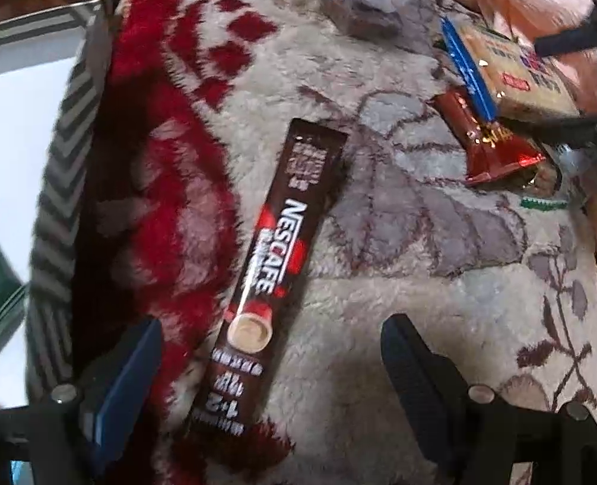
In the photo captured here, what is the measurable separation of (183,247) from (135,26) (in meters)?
0.171

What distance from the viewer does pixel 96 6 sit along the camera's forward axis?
12.7cm

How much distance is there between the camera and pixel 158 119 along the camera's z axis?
6.83 inches

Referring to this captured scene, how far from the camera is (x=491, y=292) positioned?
174mm

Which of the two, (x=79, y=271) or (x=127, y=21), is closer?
(x=79, y=271)

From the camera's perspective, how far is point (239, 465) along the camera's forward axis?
128mm

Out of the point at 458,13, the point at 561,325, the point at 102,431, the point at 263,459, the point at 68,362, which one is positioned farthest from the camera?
the point at 458,13

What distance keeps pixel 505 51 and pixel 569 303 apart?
165mm

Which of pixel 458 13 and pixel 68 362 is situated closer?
pixel 68 362

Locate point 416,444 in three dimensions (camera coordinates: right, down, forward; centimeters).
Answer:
(5.5, 9.2, 14.2)

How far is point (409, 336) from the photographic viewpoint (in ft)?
0.329

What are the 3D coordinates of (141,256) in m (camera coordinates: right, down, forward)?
(-0.067, 0.007, 0.145)

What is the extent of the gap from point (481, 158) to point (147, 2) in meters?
0.251

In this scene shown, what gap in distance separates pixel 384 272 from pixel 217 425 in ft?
0.310

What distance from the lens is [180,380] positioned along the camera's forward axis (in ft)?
0.450

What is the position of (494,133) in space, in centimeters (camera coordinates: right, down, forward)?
(11.0, -5.8, 17.6)

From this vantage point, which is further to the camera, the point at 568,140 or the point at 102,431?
the point at 568,140

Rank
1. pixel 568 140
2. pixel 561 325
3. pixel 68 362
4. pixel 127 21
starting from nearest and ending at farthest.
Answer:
pixel 68 362
pixel 568 140
pixel 561 325
pixel 127 21

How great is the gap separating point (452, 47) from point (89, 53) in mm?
188

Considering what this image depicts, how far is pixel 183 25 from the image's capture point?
19.7cm

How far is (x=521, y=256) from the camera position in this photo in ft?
0.609

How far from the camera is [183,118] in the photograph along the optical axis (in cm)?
17.5
